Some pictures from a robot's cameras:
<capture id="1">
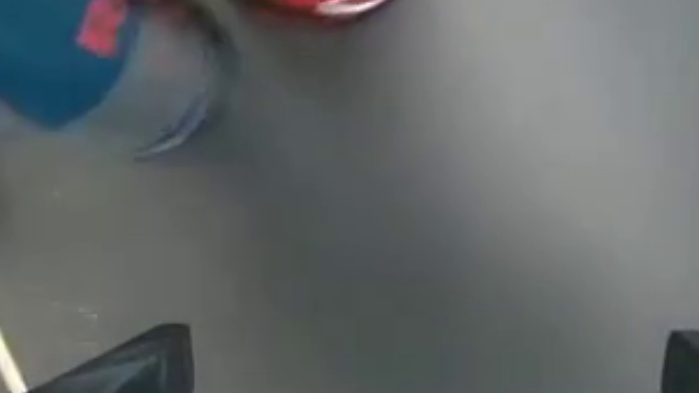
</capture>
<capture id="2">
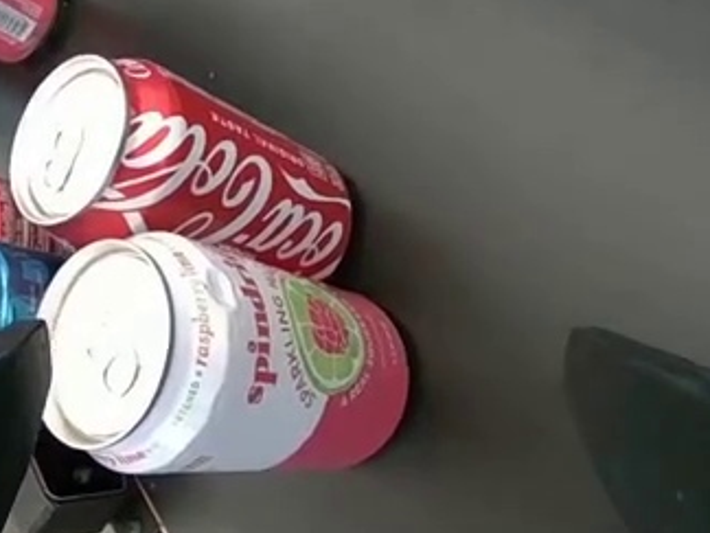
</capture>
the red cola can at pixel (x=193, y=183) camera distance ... 208 mm
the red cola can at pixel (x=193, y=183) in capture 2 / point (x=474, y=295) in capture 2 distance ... 110 mm
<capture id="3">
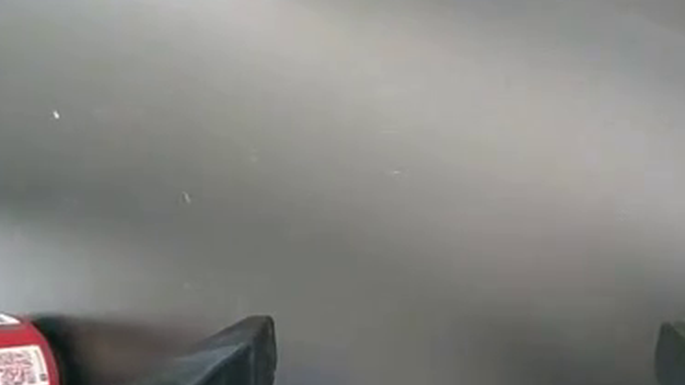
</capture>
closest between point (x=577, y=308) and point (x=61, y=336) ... point (x=577, y=308)
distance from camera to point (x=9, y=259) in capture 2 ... 203 mm
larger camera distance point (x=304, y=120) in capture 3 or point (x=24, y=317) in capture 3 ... point (x=24, y=317) in capture 3
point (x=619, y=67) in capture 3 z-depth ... 163 mm
